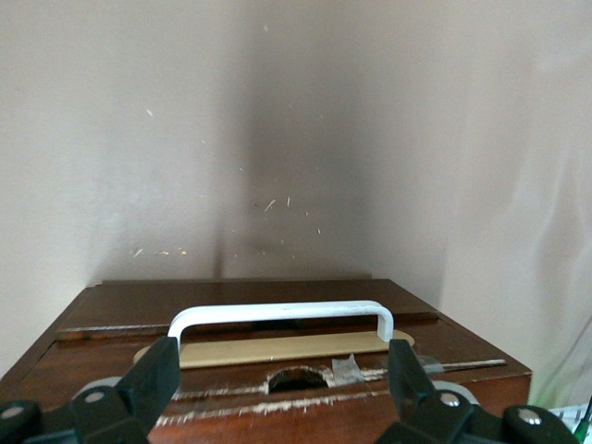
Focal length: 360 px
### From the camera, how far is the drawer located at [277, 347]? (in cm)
24.9cm.

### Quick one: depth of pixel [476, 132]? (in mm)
446mm.

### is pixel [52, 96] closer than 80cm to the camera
Yep.

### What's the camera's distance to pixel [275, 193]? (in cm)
39.4cm.

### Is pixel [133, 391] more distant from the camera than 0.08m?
Yep.

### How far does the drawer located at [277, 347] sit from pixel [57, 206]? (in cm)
25.7cm.

